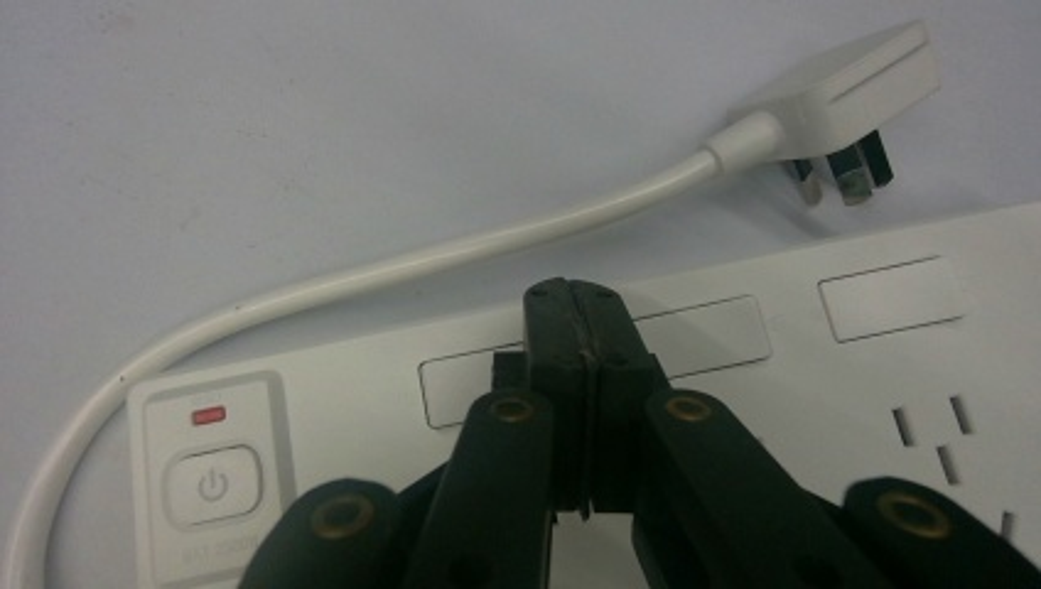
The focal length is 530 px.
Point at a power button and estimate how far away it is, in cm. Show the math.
Position in the image: (214, 477)
Edges: (168, 495), (259, 476)
Apparent span = √((259 − 168)² + (495 − 476)²) = 93 px
True span ≈ 1.8 cm
Depth = focal length × true span ÷ apparent span = 530 × 1.8 ÷ 93 = 10.3 cm
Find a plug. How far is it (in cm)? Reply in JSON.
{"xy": [828, 104], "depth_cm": 11.1}
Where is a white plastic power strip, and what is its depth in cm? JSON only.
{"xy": [862, 339], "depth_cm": 11.1}
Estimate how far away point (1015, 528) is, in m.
0.103
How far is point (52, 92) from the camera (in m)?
0.154
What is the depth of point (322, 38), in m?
0.157
